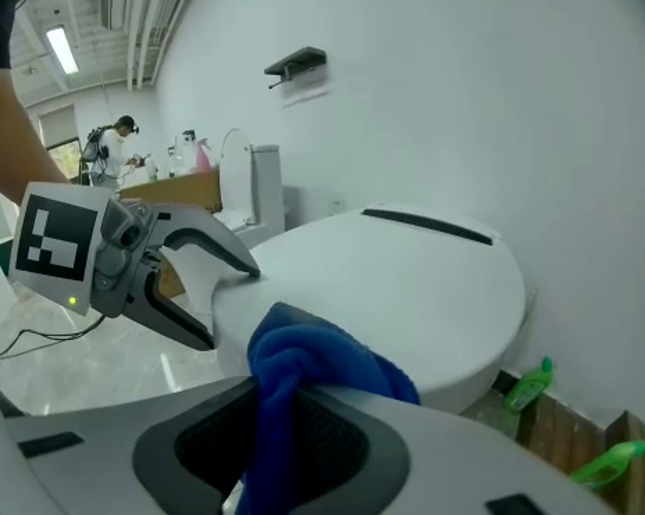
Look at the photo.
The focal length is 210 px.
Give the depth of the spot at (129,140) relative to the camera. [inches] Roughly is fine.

105

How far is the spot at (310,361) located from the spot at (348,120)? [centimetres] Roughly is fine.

87

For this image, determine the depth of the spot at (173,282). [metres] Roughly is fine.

0.98

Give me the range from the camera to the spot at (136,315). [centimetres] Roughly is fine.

12

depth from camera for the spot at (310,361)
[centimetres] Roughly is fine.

10

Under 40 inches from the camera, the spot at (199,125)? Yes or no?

No

